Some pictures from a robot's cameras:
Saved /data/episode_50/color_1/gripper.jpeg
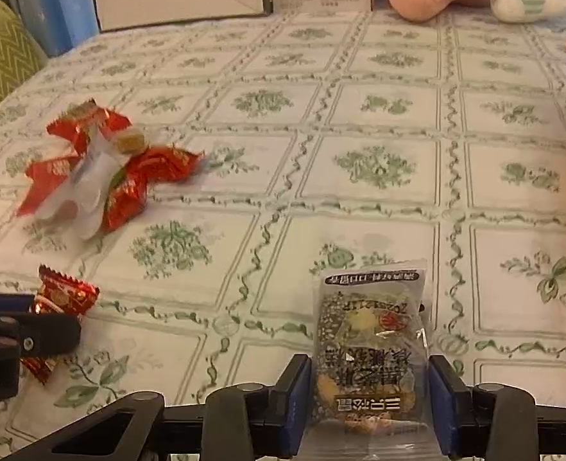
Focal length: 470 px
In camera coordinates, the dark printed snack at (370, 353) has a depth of 135 millimeters.
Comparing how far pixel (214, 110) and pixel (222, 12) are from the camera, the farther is pixel (222, 12).
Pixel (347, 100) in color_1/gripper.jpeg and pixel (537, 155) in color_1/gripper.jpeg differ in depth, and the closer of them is pixel (537, 155) in color_1/gripper.jpeg.
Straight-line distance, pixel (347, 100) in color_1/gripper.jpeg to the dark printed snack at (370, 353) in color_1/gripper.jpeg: 274 millimeters.
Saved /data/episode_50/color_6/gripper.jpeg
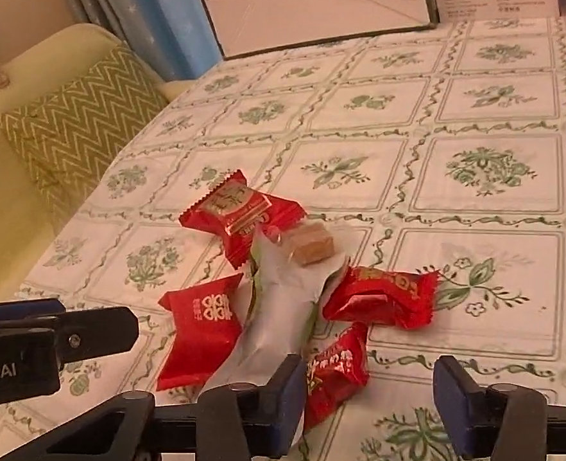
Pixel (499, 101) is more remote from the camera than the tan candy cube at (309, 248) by 60 millimeters.
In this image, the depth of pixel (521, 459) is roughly 61 millimeters.
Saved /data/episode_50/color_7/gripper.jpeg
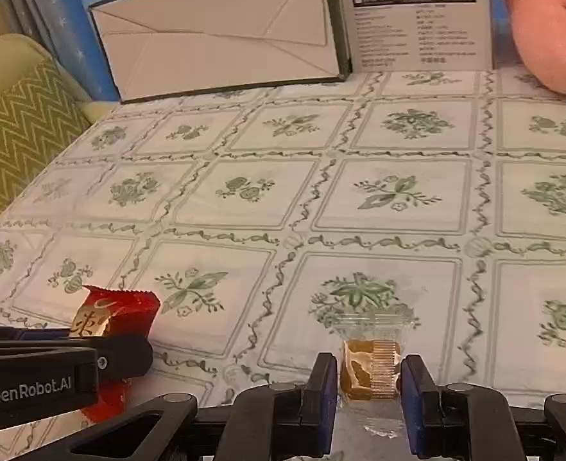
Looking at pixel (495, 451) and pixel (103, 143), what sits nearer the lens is pixel (495, 451).
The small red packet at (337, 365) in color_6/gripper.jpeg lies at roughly 176 millimeters from the camera.
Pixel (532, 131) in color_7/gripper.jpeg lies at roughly 293 millimeters from the camera.
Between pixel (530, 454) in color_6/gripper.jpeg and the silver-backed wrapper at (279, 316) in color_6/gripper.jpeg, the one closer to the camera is pixel (530, 454) in color_6/gripper.jpeg.
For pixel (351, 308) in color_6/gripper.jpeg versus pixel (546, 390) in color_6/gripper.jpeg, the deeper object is pixel (351, 308) in color_6/gripper.jpeg.
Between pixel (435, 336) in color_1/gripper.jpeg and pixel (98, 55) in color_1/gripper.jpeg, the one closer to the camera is pixel (435, 336) in color_1/gripper.jpeg.
